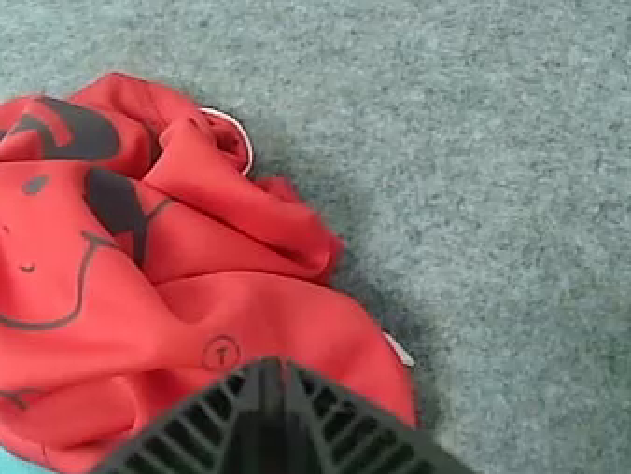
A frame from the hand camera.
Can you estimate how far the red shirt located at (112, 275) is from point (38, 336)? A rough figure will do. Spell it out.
thirty-two millimetres
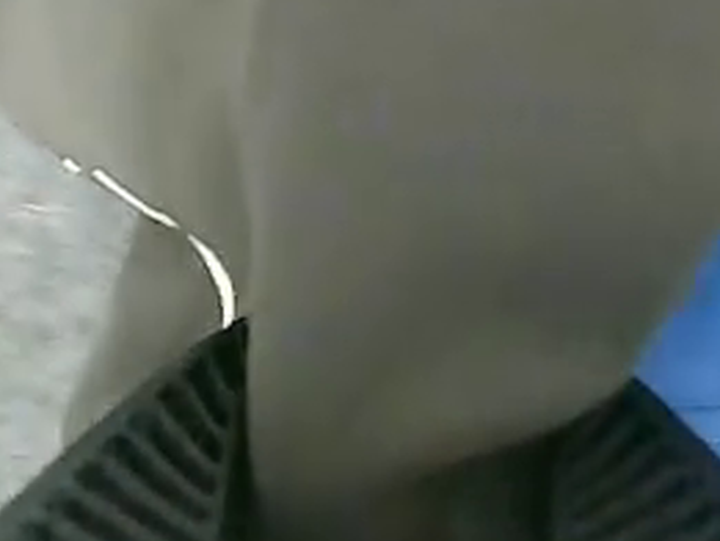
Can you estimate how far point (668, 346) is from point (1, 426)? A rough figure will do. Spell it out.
one hundred twenty-two millimetres
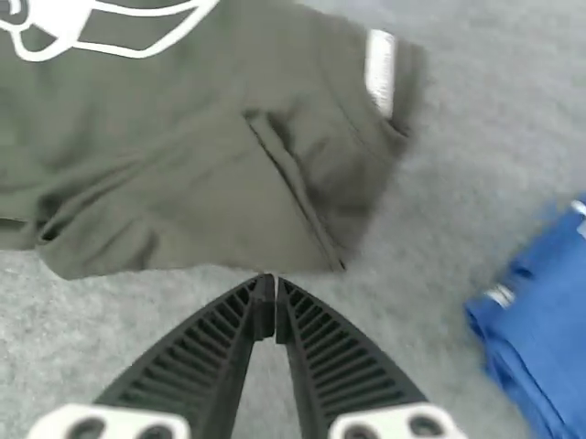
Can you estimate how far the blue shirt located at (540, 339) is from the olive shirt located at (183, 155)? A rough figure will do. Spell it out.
two hundred eleven millimetres
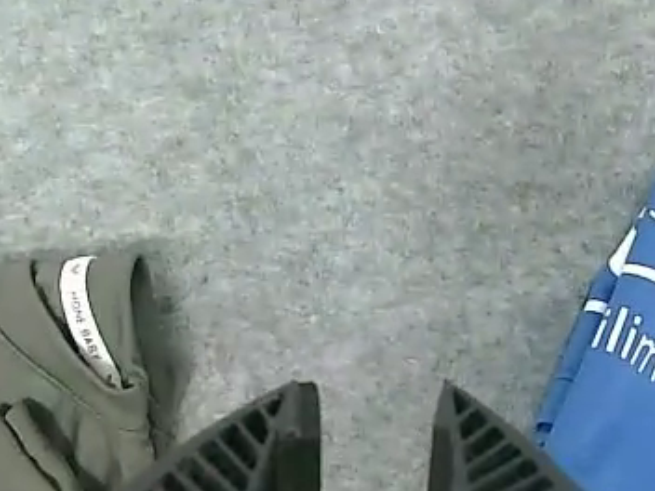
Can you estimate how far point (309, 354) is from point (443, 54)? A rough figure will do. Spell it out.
one hundred forty-seven millimetres
